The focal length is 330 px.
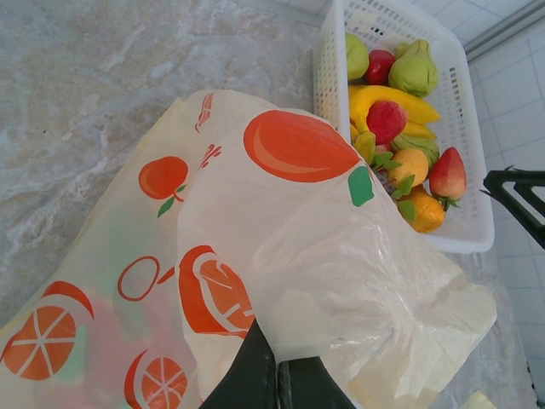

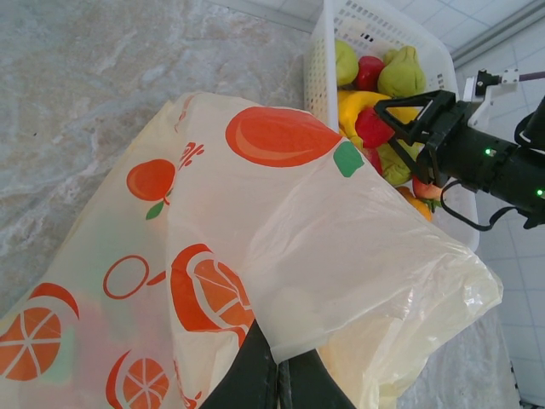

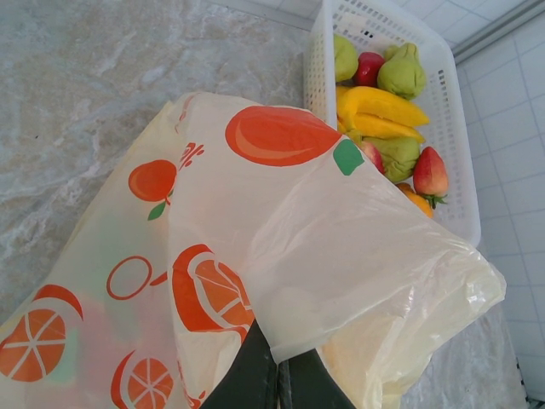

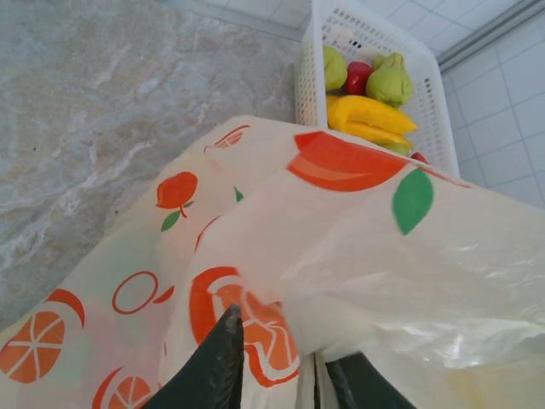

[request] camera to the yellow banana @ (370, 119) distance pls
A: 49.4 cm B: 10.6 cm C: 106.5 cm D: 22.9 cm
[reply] A
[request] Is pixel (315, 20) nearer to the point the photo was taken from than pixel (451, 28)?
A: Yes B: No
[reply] A
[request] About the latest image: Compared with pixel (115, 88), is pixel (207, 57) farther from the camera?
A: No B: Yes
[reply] B
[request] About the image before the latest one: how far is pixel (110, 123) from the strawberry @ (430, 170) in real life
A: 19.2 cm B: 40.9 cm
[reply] B
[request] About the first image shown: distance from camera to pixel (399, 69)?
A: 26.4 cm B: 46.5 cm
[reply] B
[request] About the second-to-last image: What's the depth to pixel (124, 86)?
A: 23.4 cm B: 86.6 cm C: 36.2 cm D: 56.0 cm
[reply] C
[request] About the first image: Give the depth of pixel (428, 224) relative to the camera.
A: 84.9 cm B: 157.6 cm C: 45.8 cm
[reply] C
